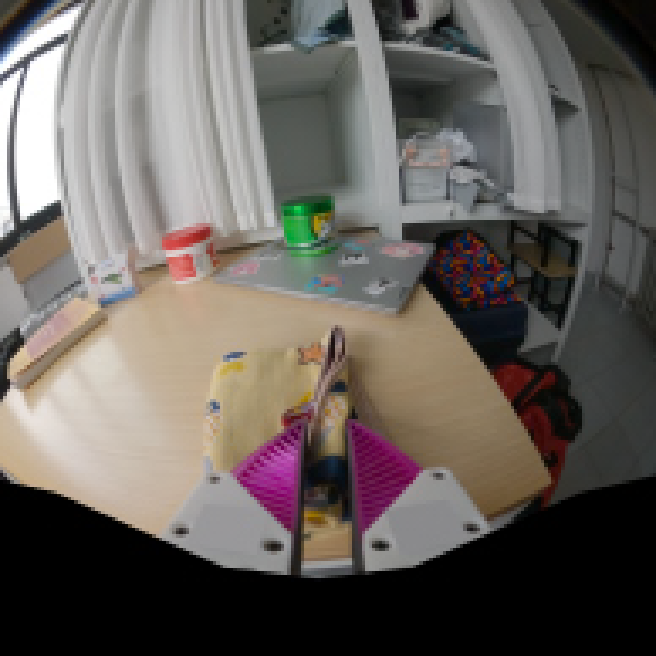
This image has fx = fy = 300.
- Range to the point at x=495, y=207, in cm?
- That's 58.1cm.
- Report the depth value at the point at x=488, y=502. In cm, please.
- Depth: 14.3cm.
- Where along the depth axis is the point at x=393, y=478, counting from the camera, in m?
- The depth is 0.100m.
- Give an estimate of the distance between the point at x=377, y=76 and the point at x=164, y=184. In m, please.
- About 0.501m apart.
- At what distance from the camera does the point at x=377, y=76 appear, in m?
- About 0.426m.
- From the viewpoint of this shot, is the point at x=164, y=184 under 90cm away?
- Yes.
